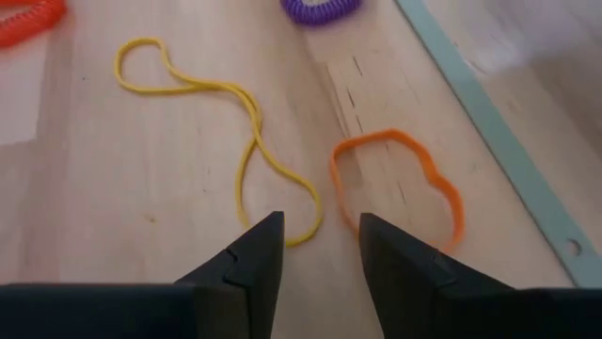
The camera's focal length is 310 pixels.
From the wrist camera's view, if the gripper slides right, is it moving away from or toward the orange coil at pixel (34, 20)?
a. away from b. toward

a

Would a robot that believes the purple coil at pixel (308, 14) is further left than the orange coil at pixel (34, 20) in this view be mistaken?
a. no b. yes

b

